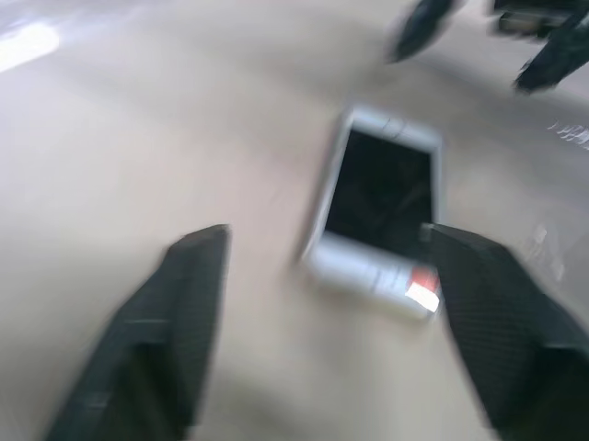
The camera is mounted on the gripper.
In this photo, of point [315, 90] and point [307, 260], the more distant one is point [315, 90].
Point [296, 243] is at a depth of 14.3cm.
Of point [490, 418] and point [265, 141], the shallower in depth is point [490, 418].
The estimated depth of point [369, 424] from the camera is 10.2cm.
